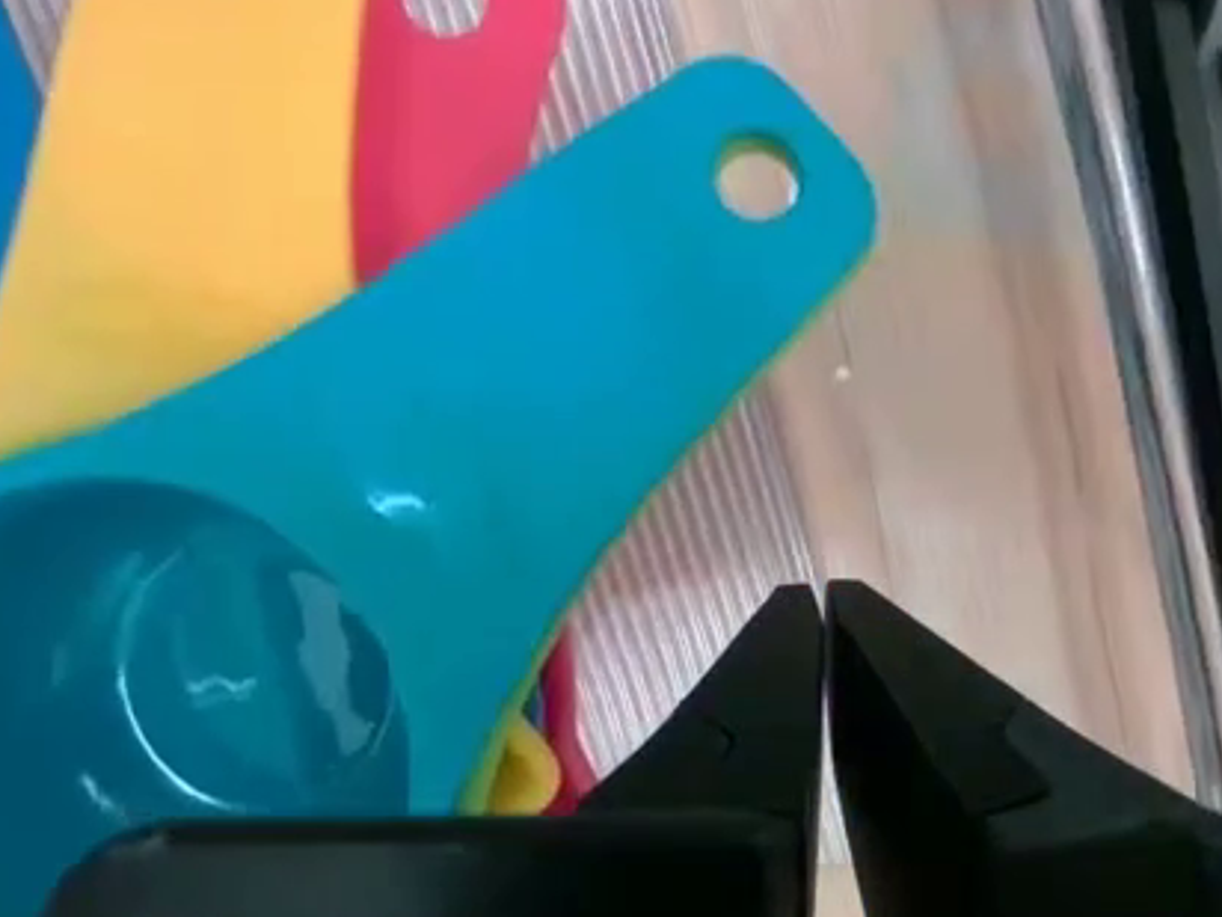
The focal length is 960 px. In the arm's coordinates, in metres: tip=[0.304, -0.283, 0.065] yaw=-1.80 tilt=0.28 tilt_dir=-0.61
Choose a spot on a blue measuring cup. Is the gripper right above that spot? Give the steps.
Blue measuring cup: pixel (440, 443)
Where the gripper would land: (749, 529)
Offset right in the picture ≈ -0.041 m
Offset up in the picture ≈ 0.021 m
Picture right, in the arm's axes = (cos(yaw), sin(yaw)) = (cos(-1.80), sin(-1.80)) = (-0.227, -0.974)
Picture up, in the arm's axes = (-sin(yaw), cos(yaw)) = (0.974, -0.227)
Move = offset right × picture right + offset up × picture up = -0.041 × (-0.227, -0.974) + 0.021 × (0.974, -0.227) = (0.030, 0.035) m
Goal = tip + move = (0.304, -0.283) + (0.030, 0.035) = (0.334, -0.248) m
Length of the move = √(0.030² + 0.035²) = 0.046 m
Lined up (within 0.02 m)? 0.046 ≥ 0.02, so no
